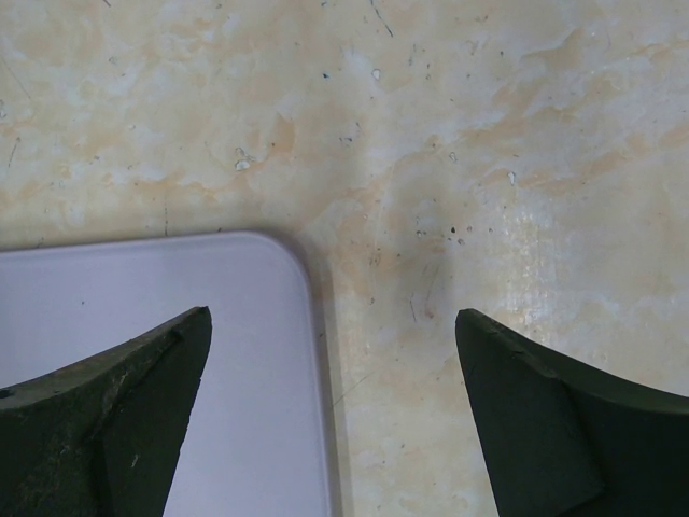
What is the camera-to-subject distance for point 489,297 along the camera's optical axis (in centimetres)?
21.1

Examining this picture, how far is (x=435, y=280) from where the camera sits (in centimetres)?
21.5

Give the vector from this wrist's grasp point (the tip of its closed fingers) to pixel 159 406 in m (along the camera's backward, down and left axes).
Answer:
(0.041, 0.017, 0.044)

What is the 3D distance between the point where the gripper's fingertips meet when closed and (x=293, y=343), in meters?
0.086

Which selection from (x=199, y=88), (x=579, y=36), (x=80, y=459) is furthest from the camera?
(x=199, y=88)

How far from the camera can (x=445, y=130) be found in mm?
207

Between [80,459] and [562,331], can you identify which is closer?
[80,459]

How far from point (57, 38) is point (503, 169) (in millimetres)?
256

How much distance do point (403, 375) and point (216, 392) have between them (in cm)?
10.6

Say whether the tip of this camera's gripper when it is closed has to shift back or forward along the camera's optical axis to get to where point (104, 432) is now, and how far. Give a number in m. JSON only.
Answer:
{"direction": "back", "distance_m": 0.066}

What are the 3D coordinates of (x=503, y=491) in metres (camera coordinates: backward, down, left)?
(-0.109, 0.060, -0.042)

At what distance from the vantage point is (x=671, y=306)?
198 millimetres

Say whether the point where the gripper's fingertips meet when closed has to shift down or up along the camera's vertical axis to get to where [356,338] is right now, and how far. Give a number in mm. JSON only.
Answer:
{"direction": "down", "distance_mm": 21}

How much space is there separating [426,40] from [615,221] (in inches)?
4.94

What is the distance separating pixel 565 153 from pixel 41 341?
313mm

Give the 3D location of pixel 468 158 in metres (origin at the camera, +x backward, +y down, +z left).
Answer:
(-0.206, -0.051, -0.061)

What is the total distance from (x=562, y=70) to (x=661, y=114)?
4.9cm

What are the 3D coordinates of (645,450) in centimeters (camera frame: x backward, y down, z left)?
(-6.0, 2.7, -4.3)

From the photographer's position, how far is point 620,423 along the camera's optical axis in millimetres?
65

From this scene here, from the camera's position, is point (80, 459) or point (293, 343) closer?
point (80, 459)

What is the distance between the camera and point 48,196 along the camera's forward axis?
0.813 ft

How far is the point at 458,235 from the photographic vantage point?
0.692ft

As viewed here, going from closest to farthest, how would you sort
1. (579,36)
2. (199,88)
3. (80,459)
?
(80,459) → (579,36) → (199,88)

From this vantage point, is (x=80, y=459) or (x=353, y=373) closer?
(x=80, y=459)

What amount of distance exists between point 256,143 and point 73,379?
164 mm

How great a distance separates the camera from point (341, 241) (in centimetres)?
22.1

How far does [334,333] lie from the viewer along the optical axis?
0.227m
